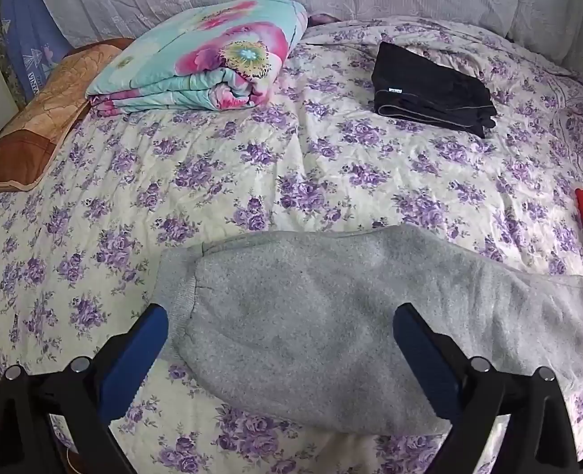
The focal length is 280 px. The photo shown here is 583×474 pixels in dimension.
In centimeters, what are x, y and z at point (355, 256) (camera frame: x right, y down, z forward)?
(6.6, 2.0, 28.1)

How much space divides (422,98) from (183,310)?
499mm

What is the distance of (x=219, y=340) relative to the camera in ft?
0.655

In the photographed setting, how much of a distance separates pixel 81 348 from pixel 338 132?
47.9cm

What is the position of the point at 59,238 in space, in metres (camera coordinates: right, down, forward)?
(-0.355, 0.006, 0.312)

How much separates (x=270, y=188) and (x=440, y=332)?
10.59 inches

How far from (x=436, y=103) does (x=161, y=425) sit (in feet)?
2.062

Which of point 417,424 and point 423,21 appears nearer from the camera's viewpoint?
point 417,424

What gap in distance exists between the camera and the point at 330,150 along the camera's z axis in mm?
398

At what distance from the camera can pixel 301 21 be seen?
53.9cm

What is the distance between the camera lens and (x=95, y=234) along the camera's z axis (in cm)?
31.9

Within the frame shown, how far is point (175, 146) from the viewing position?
0.402 m

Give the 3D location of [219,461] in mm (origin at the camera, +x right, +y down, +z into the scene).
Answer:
(-65, 214, 191)

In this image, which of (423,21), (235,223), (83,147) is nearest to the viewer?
(235,223)

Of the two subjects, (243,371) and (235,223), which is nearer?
(243,371)

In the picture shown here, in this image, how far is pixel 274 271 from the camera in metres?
0.254

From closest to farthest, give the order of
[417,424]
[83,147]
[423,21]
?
[417,424]
[83,147]
[423,21]

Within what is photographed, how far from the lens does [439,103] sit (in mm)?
422

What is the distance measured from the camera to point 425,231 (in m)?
0.280

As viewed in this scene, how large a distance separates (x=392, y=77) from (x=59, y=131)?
74.3 centimetres

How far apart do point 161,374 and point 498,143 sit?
66.2 cm

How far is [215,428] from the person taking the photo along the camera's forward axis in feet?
0.686
